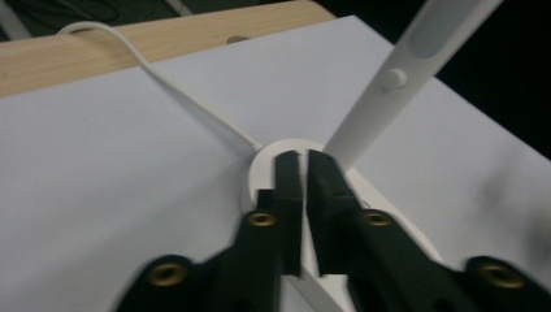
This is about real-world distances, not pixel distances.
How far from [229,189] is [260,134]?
7.1 centimetres

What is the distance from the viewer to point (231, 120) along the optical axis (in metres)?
0.276

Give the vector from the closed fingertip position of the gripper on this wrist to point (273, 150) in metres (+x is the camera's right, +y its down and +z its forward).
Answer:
(-0.011, -0.012, 0.114)

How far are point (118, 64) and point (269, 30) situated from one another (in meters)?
0.228

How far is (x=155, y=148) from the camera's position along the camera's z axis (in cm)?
23.1

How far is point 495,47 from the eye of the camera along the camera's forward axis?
493 mm

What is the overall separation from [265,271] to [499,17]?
0.620 m

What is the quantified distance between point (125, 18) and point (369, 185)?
1486 millimetres

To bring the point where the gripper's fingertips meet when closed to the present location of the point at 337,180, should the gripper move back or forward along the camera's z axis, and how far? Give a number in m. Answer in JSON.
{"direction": "back", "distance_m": 0.026}

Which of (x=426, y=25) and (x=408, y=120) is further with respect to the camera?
(x=408, y=120)

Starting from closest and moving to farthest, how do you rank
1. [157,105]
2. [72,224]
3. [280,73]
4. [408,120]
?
[72,224] → [157,105] → [280,73] → [408,120]

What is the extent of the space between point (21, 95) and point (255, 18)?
1.068 feet

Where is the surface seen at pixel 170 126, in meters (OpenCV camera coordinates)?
(-0.092, -0.026, 0.248)

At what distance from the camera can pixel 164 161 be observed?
0.743ft

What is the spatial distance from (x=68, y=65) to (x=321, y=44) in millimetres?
319

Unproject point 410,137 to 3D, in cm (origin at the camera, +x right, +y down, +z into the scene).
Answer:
(16.7, -2.4, 34.9)

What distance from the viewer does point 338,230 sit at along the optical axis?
7.7 centimetres

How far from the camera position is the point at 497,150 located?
15.46 inches

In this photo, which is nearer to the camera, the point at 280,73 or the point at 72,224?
the point at 72,224

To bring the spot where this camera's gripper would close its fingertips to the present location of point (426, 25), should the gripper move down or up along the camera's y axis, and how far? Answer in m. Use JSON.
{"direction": "up", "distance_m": 0.059}

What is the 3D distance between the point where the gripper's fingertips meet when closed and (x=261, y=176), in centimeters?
9.9

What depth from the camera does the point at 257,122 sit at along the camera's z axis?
0.285 m

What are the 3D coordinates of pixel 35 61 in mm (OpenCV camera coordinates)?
(-235, -93, 275)

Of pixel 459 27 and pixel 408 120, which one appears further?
pixel 408 120

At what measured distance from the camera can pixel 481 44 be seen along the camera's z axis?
19.81 inches

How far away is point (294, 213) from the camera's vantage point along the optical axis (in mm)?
78

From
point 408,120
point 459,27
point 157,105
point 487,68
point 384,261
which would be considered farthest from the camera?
point 487,68
